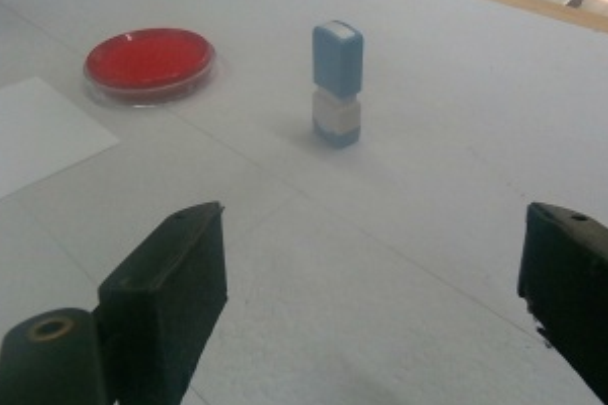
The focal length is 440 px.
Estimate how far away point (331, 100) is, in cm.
22.1
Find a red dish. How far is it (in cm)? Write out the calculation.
Position in the image: (146, 65)
Edge pixels: (86, 66), (211, 66)
Size in pixels = 211 - 86 = 125 px
True size: about 7.5 cm
Depth = focal length * true size / size in pixels = 440 * 7.5 / 125 = 26.4 cm
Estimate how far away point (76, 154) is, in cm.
23.0
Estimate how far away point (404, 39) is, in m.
0.34
